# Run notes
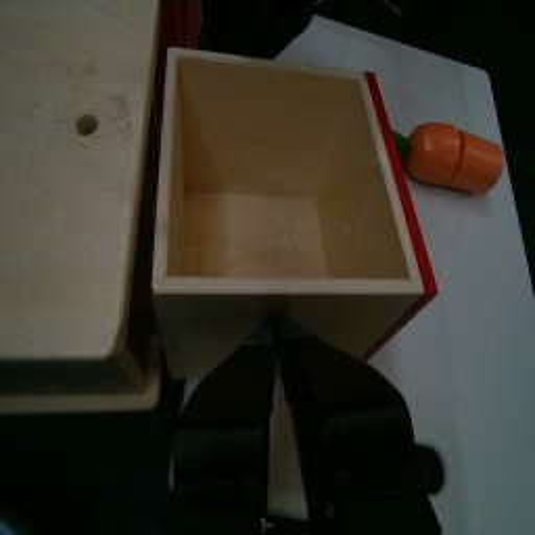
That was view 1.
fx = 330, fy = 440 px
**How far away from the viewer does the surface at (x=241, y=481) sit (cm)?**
7.0

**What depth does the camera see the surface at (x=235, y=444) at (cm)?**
7.0

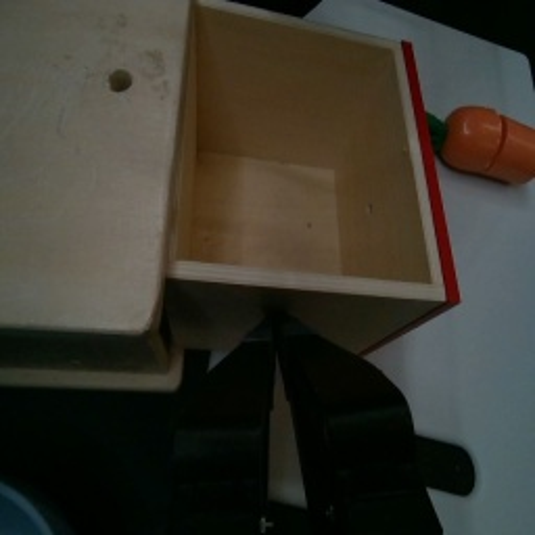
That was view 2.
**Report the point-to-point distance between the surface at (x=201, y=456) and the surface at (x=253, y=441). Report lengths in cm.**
1.1

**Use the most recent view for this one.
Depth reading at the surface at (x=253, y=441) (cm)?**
7.0

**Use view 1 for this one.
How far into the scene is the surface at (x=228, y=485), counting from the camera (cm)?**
7.0

